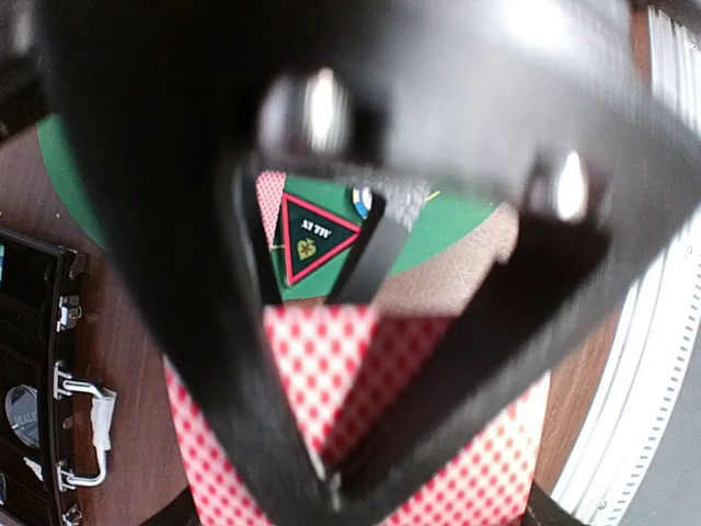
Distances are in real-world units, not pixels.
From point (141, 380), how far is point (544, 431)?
33.1cm

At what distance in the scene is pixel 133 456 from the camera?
9.58 inches

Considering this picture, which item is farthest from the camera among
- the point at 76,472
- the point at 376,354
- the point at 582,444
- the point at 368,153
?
the point at 582,444

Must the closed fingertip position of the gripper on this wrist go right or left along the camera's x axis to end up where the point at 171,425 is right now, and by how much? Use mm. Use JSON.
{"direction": "left", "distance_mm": 148}

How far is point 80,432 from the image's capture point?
240 millimetres

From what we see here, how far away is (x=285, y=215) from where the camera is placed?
23.4 centimetres

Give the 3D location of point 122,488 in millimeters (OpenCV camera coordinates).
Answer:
(-212, 190, 243)

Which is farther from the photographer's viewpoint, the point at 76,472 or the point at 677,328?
the point at 677,328

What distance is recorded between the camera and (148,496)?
0.24 m

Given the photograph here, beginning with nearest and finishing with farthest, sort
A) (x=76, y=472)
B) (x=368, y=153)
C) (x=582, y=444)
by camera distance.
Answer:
1. (x=368, y=153)
2. (x=76, y=472)
3. (x=582, y=444)

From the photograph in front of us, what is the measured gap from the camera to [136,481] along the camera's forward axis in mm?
244

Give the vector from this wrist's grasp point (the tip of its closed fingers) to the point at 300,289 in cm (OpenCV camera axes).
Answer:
(-4.1, -4.2, 15.3)

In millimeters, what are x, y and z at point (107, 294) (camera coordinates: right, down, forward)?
(-194, 15, 238)

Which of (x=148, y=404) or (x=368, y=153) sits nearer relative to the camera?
(x=368, y=153)

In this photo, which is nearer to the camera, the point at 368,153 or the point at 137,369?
the point at 368,153

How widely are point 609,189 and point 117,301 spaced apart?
29.7cm

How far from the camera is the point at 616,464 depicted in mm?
274

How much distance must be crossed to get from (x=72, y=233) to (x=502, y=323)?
1.034ft

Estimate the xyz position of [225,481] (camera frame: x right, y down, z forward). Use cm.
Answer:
(-2.3, 3.5, 5.3)

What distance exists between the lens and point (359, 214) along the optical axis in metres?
0.24

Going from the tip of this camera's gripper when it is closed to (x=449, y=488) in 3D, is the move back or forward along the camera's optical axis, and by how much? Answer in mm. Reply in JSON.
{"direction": "back", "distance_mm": 39}

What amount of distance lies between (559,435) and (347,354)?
30.7 cm

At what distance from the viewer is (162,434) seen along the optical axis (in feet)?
0.80

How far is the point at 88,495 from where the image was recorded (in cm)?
24.0

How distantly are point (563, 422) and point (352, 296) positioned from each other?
273 millimetres

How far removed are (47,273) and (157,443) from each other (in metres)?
0.16

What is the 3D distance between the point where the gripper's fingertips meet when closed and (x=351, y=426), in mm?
49
